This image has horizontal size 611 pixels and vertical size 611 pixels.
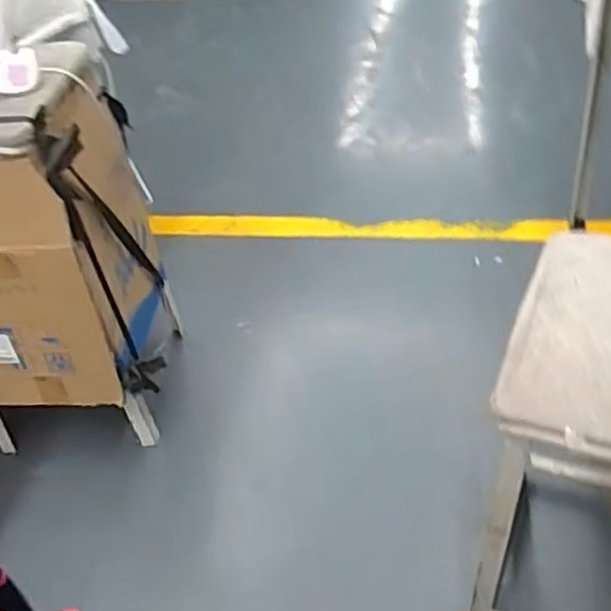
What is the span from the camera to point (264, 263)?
1613mm

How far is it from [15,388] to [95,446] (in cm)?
20.1

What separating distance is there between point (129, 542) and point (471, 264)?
36.05 inches

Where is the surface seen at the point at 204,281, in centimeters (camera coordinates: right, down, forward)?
(-21.6, -5.1, 155.5)

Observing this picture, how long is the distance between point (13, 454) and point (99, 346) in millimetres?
363

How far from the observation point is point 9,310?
1056mm

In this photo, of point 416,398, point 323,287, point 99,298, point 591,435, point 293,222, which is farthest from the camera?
point 293,222

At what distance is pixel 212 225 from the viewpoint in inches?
70.66

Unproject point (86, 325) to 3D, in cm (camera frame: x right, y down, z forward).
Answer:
(-32.2, 3.0, 106.4)

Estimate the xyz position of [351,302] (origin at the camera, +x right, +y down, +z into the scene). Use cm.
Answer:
(10.2, -0.5, 152.6)

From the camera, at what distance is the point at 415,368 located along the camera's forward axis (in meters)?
1.357

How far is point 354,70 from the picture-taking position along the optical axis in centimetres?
261.7

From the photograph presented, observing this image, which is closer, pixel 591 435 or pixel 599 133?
pixel 591 435

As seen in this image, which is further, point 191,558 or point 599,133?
point 599,133

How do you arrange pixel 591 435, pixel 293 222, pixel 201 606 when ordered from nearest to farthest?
pixel 591 435
pixel 201 606
pixel 293 222

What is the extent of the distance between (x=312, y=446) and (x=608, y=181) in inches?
37.99

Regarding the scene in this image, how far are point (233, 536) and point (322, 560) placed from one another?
158mm

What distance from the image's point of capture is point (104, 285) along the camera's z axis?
1.090 m

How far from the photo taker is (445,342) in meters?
1.422

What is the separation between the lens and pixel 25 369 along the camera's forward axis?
1.120 metres

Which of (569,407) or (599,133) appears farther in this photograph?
(599,133)

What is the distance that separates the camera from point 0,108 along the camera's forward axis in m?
0.946

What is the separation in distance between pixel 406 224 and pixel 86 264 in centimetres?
94.4
